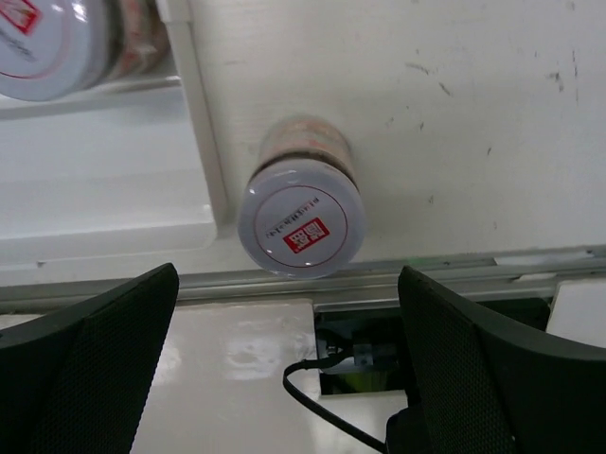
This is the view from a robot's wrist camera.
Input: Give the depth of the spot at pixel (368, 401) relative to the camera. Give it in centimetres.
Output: 38.2 centimetres
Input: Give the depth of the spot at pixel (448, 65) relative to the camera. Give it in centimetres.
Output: 22.6 centimetres
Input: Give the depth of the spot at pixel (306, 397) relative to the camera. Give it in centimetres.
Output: 29.5 centimetres
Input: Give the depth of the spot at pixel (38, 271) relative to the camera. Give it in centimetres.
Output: 31.2 centimetres
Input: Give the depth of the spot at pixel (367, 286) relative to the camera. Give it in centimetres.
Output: 31.7 centimetres
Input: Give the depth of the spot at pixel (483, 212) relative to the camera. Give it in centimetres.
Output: 27.4 centimetres
